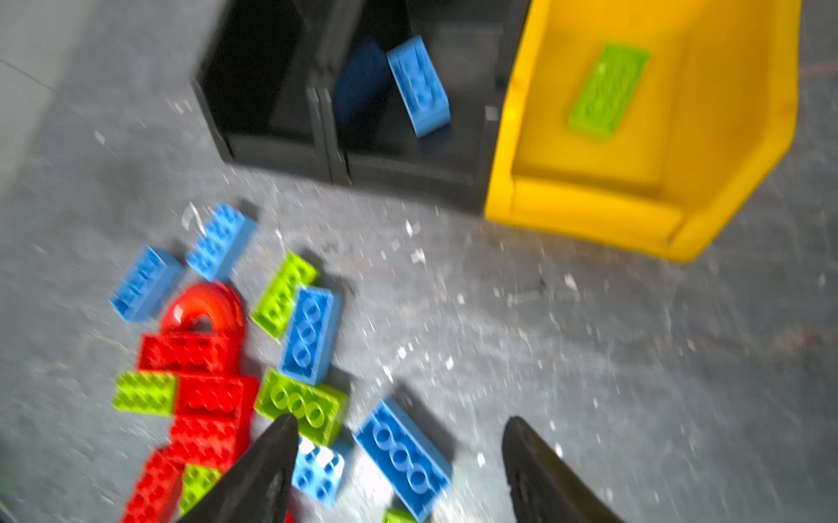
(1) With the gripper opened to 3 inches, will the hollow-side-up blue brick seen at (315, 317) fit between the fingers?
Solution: Yep
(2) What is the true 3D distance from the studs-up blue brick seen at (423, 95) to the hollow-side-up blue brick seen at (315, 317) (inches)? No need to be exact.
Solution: Straight line: 7 inches.
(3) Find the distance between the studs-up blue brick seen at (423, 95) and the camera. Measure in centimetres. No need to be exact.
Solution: 24 centimetres.
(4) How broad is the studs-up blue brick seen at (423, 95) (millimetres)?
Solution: The studs-up blue brick seen at (423, 95): about 32 millimetres.
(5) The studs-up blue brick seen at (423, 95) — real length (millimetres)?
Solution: Around 72 millimetres, longest side.
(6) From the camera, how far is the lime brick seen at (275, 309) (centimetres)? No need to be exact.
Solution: Depth: 26 centimetres.
